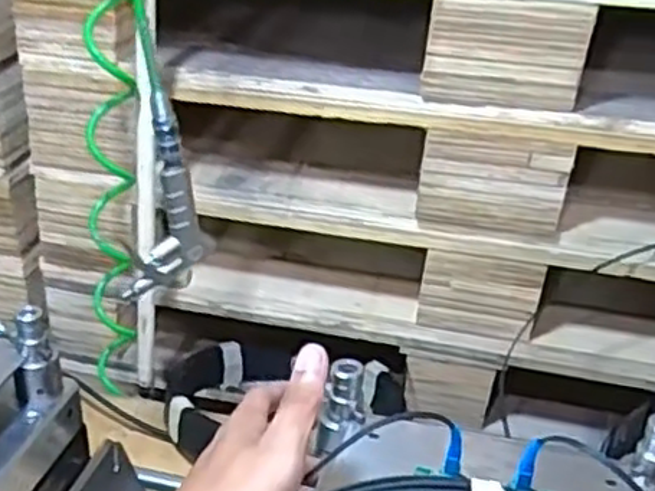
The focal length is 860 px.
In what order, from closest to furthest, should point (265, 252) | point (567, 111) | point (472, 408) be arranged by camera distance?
point (567, 111)
point (472, 408)
point (265, 252)

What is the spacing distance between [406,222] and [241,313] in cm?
22.2

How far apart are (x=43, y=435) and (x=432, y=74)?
0.514 m

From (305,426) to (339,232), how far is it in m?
0.542

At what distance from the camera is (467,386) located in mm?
978

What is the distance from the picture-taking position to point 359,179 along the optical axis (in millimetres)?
1011

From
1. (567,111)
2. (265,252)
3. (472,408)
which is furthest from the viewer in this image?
(265,252)

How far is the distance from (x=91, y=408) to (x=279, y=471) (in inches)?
23.18

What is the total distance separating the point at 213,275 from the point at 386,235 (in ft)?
0.704

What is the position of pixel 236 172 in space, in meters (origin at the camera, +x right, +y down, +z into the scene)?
(-0.107, -0.083, 1.005)

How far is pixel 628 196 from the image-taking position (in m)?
1.030

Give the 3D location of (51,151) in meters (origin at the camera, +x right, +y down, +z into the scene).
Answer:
(-0.320, -0.108, 0.984)

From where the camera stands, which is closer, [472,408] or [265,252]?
[472,408]

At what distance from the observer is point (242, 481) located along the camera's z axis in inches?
15.12

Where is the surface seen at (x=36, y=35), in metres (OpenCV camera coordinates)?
(-0.317, -0.227, 0.938)

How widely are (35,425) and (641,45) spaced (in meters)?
0.911

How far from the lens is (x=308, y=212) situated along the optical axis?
0.957 metres

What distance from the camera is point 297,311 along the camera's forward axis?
1009mm

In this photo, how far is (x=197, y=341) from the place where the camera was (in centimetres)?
113.1

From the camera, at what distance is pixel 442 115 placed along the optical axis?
0.884m

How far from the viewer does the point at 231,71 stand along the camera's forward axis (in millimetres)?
952

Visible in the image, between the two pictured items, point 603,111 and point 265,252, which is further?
point 265,252

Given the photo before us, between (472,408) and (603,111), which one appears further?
(472,408)
